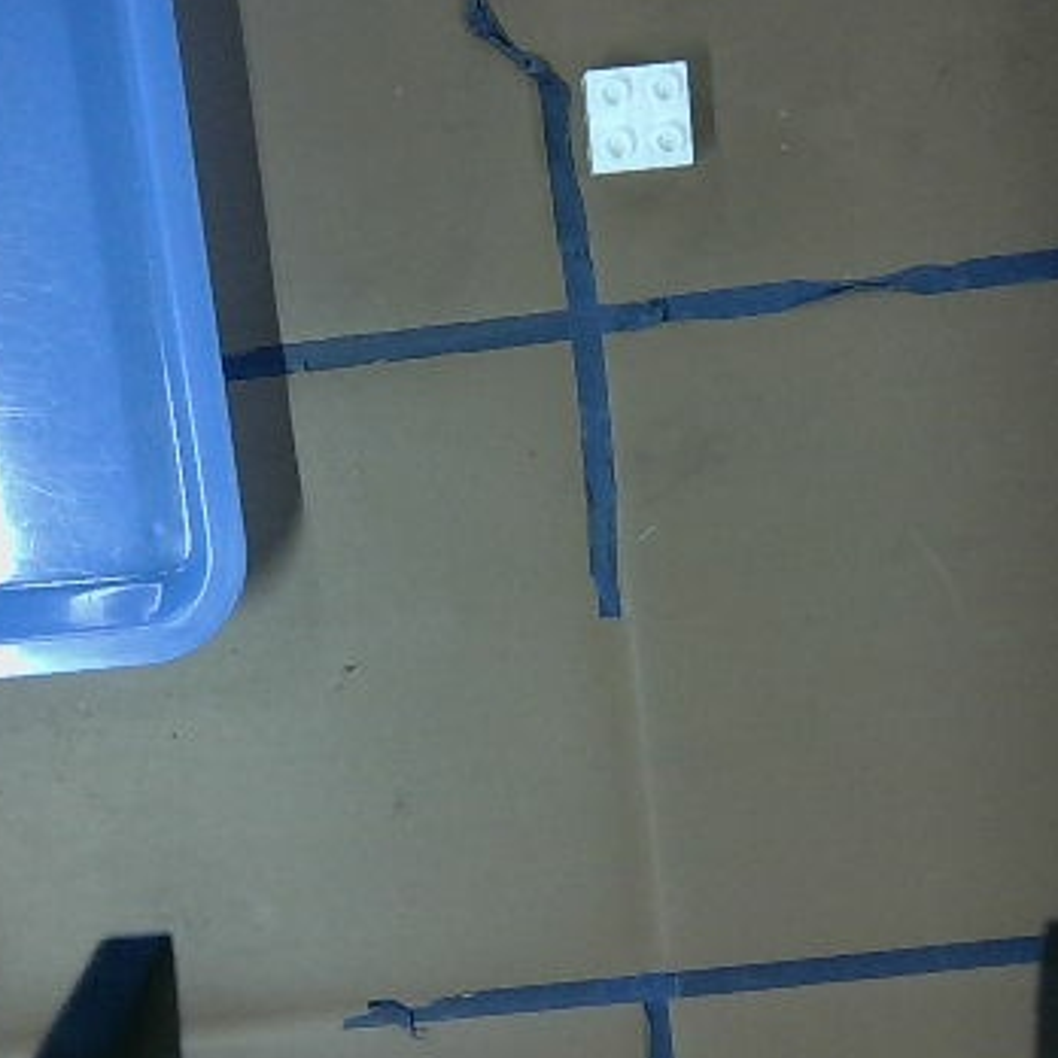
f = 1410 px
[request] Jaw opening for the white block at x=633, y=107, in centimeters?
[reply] 3.1 cm
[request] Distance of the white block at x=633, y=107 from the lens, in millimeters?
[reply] 435 mm
